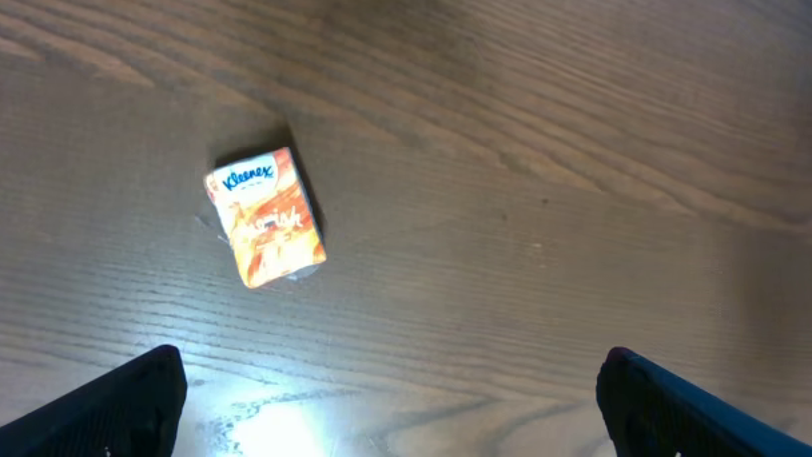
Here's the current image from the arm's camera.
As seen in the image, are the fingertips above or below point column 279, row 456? Above
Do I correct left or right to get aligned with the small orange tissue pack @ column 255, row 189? Left
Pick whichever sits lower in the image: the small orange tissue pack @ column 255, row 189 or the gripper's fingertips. The gripper's fingertips
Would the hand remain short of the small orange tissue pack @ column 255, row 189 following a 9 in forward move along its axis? No
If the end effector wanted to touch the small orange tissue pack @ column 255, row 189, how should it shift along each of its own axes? Left: 3.1 in, then down: 1.0 in, then forward: 6.6 in
